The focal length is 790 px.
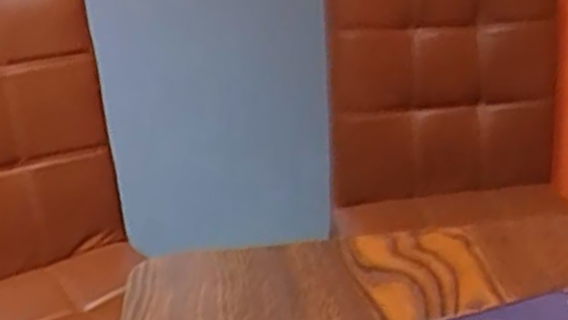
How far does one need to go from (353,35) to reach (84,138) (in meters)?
0.47

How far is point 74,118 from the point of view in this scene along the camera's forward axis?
1.17 meters

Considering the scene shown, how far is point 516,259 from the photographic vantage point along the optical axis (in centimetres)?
53.7

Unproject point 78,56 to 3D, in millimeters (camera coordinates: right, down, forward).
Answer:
(-285, -144, 1148)

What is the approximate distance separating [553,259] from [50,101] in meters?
0.81

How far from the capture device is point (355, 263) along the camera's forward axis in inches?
20.10

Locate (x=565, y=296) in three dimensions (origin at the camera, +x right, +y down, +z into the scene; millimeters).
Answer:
(157, 76, 428)

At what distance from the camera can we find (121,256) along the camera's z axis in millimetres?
1237

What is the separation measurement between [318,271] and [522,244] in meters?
0.15

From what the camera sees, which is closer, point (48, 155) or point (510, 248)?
point (510, 248)

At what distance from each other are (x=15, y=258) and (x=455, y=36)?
77.3cm

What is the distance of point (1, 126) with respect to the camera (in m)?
1.12

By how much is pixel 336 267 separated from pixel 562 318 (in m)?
0.15

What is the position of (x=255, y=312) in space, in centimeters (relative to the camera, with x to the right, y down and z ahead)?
(-1.6, 8.9, 46.0)

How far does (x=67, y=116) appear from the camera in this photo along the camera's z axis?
1.16 metres

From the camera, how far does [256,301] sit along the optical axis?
0.47 meters

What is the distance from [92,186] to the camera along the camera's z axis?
1.18 m

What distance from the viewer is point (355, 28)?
131.1 centimetres

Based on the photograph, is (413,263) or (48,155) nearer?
(413,263)

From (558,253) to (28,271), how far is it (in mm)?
875
